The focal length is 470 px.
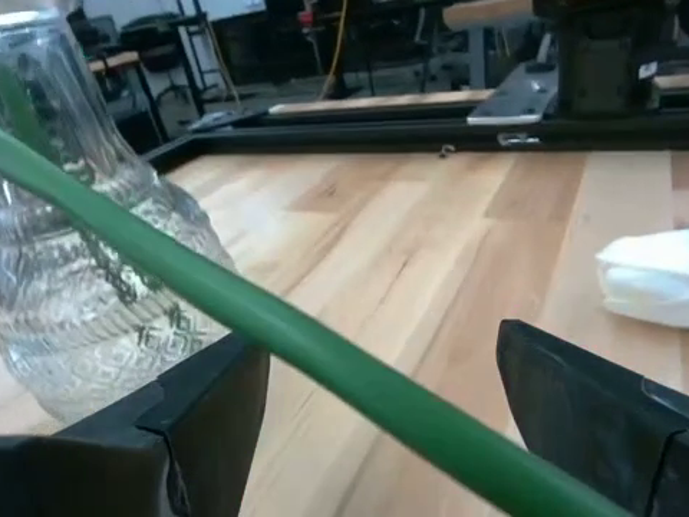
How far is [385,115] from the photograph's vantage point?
415 millimetres

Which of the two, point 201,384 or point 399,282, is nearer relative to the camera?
point 201,384

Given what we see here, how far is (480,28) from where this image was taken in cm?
149.8

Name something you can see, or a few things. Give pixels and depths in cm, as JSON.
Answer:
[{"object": "white tulip", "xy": [681, 277], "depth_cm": 14.5}, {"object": "stem", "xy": [365, 379], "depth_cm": 4.8}]

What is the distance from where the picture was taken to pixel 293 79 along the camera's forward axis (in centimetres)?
479.5

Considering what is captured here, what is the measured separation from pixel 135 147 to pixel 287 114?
2.911m

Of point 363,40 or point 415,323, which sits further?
point 363,40

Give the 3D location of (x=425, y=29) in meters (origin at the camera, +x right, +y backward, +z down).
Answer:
(0.697, -4.014, -1.973)

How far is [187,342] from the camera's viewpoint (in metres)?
0.134

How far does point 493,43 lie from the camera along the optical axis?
160.4 cm

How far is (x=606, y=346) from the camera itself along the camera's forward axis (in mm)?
158

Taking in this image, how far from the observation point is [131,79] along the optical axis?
3.287m

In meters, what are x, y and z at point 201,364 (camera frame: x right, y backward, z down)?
(-0.025, -0.082, 0.019)

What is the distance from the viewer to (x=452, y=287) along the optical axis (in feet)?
0.665

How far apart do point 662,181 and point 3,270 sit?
0.297 m

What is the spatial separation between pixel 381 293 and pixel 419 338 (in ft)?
0.119

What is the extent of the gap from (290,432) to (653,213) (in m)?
0.199

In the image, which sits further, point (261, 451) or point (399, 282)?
point (399, 282)
